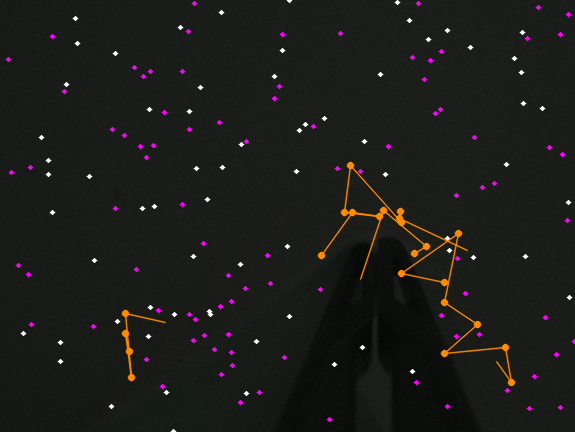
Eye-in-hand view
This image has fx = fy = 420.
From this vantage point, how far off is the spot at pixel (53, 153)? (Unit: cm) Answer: 27.6 cm
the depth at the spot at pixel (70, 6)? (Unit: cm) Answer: 27.6 cm
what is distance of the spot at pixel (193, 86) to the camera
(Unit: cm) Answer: 30.4 cm
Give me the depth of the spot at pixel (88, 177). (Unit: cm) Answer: 28.3 cm
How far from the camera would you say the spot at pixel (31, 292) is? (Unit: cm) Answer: 27.7 cm
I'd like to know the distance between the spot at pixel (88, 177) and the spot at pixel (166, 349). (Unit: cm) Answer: 12.8 cm
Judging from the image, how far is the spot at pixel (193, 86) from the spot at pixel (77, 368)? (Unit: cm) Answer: 20.4 cm
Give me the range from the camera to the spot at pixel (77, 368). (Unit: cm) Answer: 28.9 cm
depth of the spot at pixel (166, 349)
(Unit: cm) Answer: 30.9 cm
